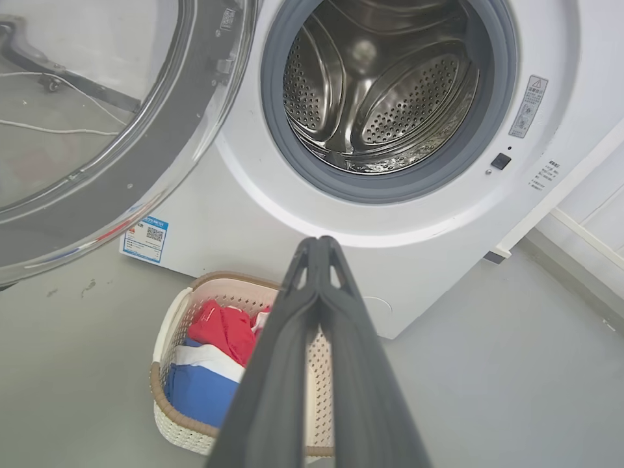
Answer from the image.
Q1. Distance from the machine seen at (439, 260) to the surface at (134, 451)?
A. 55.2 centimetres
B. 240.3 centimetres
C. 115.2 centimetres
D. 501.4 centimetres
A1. A

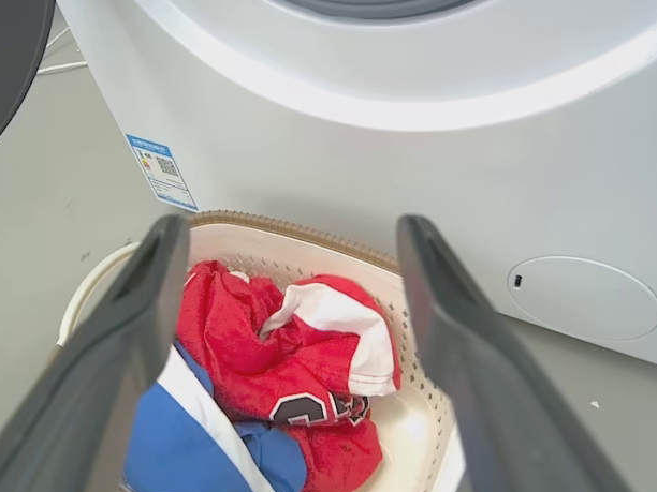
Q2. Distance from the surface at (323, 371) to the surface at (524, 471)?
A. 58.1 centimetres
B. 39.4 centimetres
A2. B

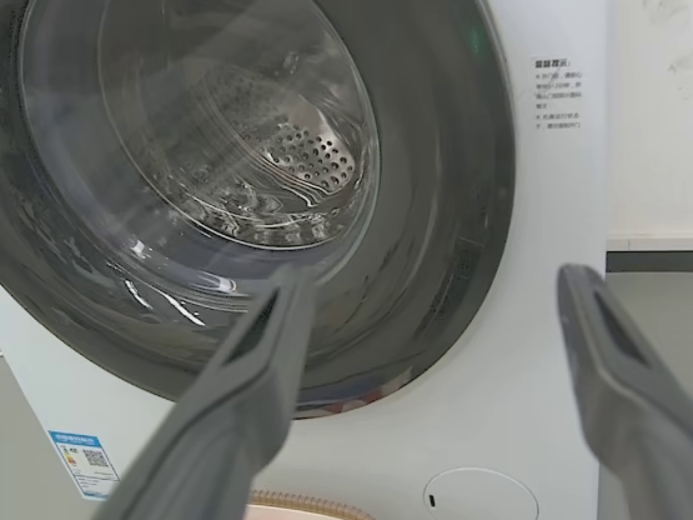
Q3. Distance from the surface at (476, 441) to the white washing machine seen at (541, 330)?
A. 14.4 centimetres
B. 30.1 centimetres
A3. A

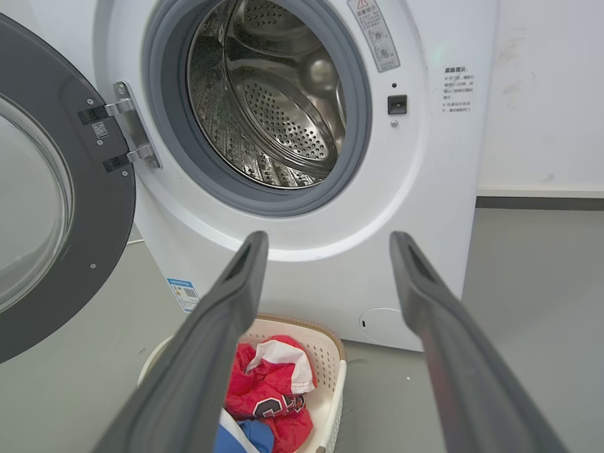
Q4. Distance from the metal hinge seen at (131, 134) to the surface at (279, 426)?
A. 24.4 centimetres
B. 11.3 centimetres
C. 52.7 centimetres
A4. C

